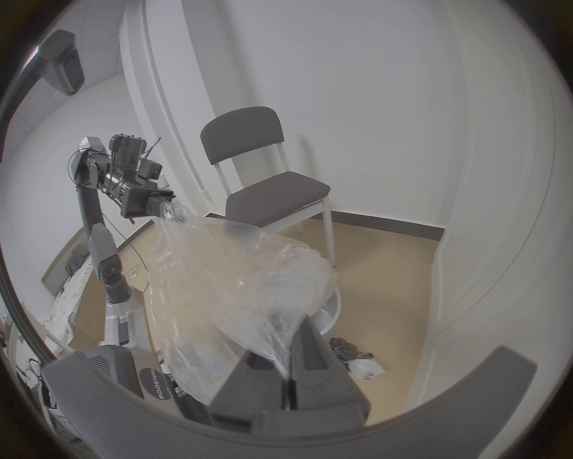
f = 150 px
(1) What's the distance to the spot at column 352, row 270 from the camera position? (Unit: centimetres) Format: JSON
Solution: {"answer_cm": 72.3}
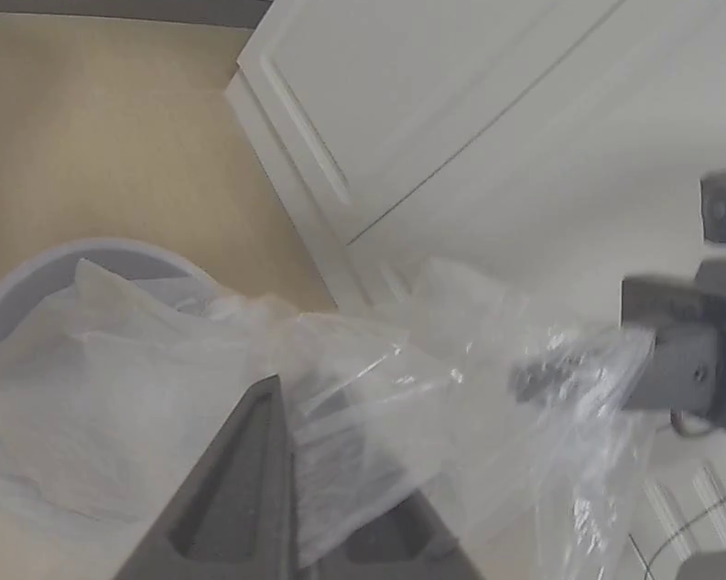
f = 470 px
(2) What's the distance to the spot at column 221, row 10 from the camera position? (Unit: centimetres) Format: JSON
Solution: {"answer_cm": 86.3}
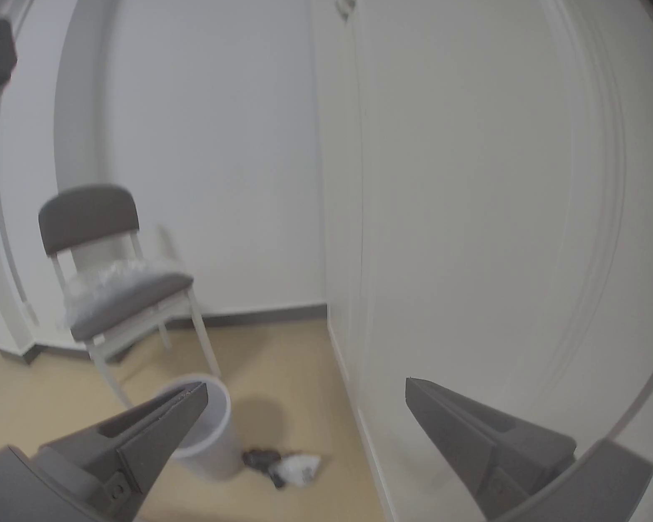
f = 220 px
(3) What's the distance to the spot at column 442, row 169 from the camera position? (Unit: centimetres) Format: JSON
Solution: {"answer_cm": 18.2}
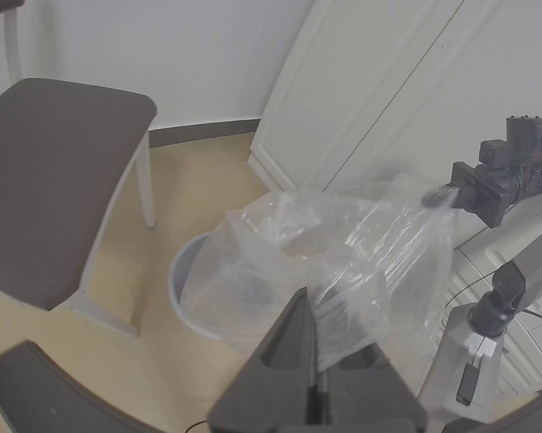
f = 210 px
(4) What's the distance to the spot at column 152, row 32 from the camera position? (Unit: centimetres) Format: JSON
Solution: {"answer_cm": 46.4}
